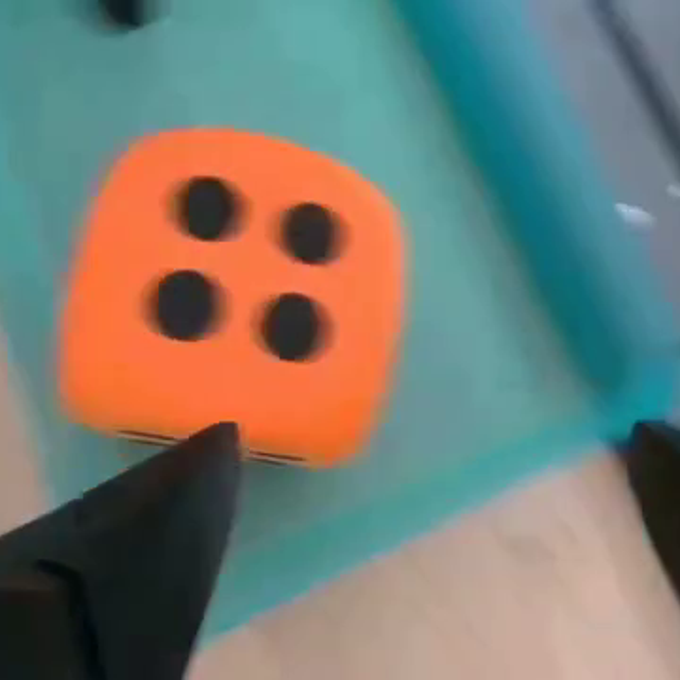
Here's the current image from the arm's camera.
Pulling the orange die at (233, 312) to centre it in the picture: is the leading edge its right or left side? right
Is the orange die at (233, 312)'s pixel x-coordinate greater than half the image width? no
